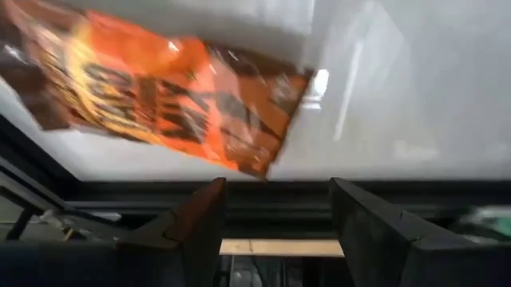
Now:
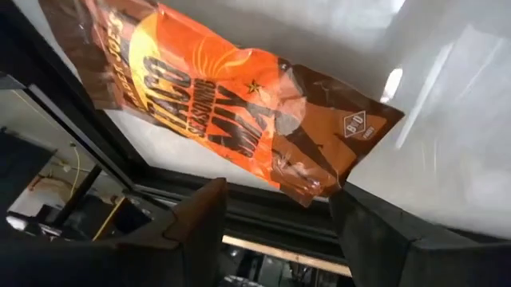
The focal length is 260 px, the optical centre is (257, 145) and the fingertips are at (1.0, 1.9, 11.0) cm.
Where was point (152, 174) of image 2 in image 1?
[84, 188]
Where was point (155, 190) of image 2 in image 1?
[91, 204]
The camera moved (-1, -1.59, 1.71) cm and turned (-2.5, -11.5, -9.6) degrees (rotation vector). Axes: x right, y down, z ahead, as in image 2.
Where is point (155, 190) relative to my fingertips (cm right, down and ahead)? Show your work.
In image 1: (91, 204)
Lens distortion: small
With the camera's turn undone = (91, 204) rotated by (2.5, 11.5, 9.6) degrees = (152, 166)
Shift in y = 166 − 190 = -24 px
Pixels from centre = 166 − 145 = 21 px
Depth = (focal length × move down − pixels from centre × move ahead) ÷ shift = (260 × (-1.59) − 21 × 1.71) ÷ (-24) = (-413.4 − 35.91) ÷ (-24) = -449.31 ÷ (-24) = 18.7 cm
Right of the camera = (x − centre x) × depth ÷ focal length = (155 − 257) × 18.7 ÷ 260 = -7.3 cm
Down from the camera = (y − centre y) × depth ÷ focal length = (190 − 145) × 18.7 ÷ 260 = 3.2 cm
Offset = (right, down, depth) − fingertips = (-7.3, 3.2, 18.7) − (1.0, 1.9, 11.0) = (-8.3, 1.3, 7.7) cm
Between the fingers? no
